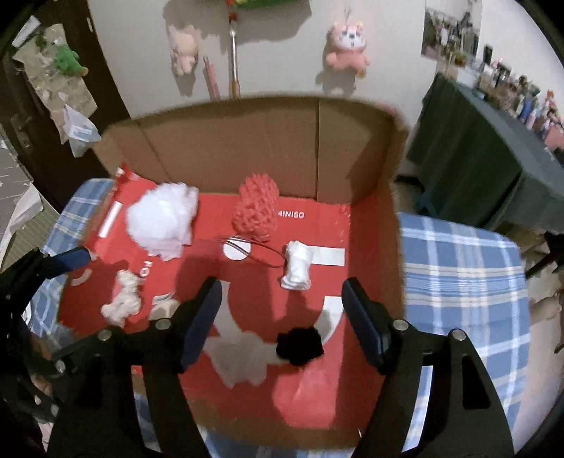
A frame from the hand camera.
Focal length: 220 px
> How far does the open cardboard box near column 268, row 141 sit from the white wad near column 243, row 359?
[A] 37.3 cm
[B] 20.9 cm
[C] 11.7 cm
[B]
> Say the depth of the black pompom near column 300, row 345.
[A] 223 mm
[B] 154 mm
[B]
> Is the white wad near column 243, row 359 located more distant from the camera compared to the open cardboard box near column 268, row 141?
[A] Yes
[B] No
[B]
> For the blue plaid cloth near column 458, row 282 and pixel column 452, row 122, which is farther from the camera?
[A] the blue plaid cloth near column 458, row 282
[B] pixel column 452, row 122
[B]
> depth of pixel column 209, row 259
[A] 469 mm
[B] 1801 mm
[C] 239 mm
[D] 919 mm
[C]
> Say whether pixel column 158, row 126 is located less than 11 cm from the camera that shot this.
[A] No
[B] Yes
[A]
